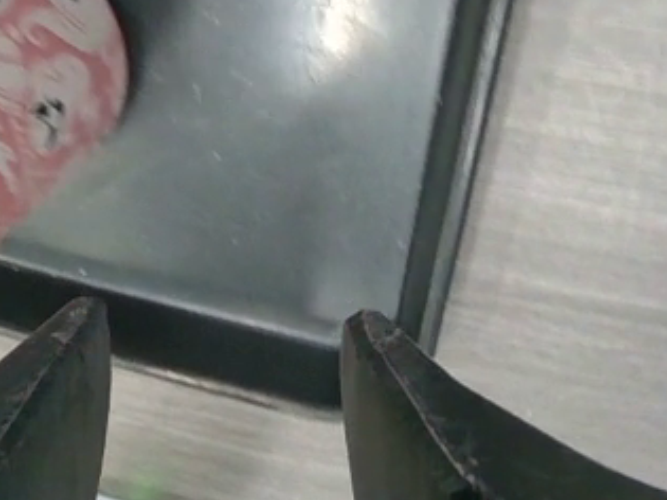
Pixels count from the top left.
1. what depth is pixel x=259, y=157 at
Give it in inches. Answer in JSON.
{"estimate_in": 11.7}
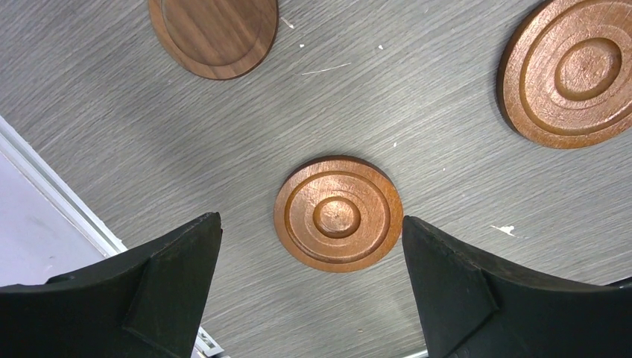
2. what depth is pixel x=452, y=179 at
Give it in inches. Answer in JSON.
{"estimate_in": 10.4}
